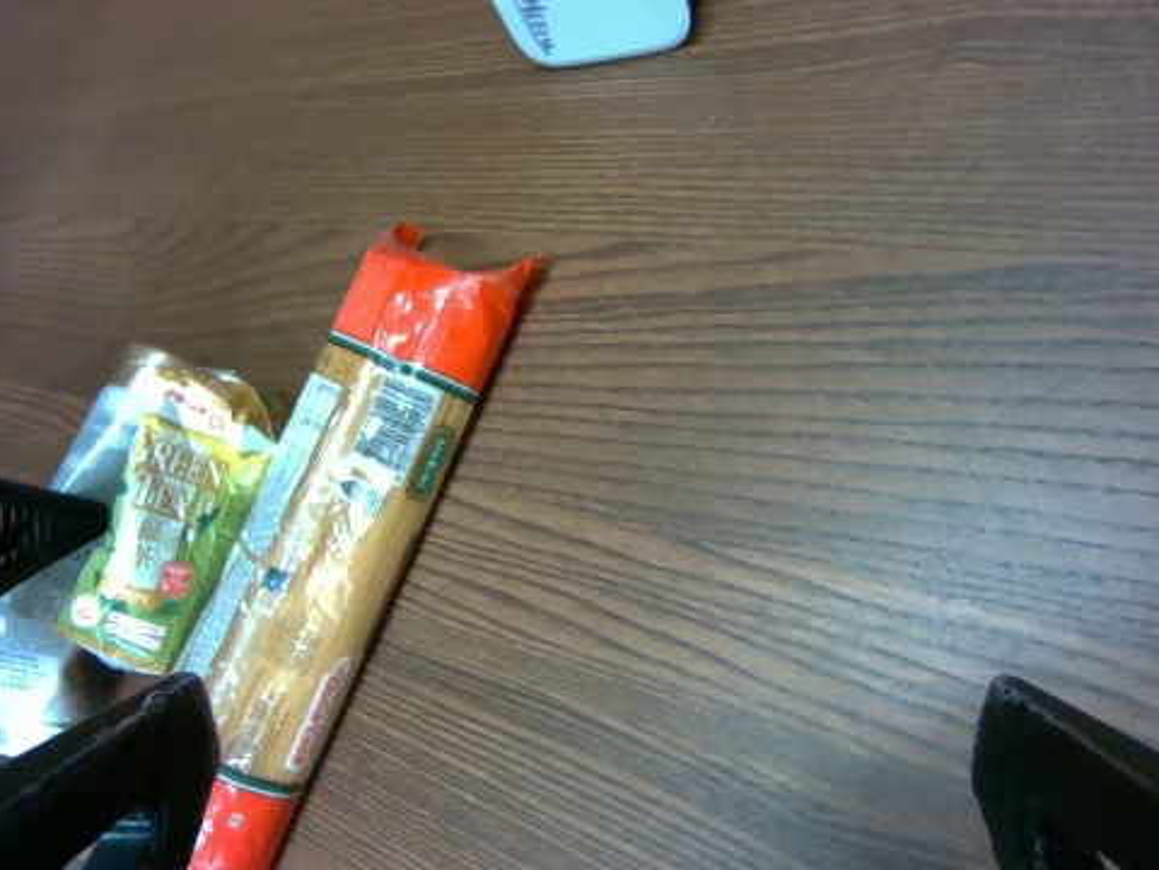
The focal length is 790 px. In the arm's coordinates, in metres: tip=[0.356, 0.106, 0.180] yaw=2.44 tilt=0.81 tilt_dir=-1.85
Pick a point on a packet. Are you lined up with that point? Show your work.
Packet: pixel (199, 457)
Spot straight below the gripper: (818, 690)
Offset right in the image ~ -0.261 m
Offset up in the image ~ 0.097 m
Image right, in the arm's axes = (cos(yaw), sin(yaw)) = (cos(2.44), sin(2.44)) = (-0.764, 0.645)
Image up, in the arm's axes = (-sin(yaw), cos(yaw)) = (-0.645, -0.764)
Move = offset right * image right + offset up * image up = -0.261 * (-0.764, 0.645) + 0.097 * (-0.645, -0.764) = (0.137, -0.242) m
Goal = tip + move = (0.356, 0.106) + (0.137, -0.242) = (0.493, -0.136) m
Distance to move = sqrt(0.137**2 + (-0.242)**2) = 0.278 m
Lined up (within 0.02 m)? 0.278 >= 0.02, so no
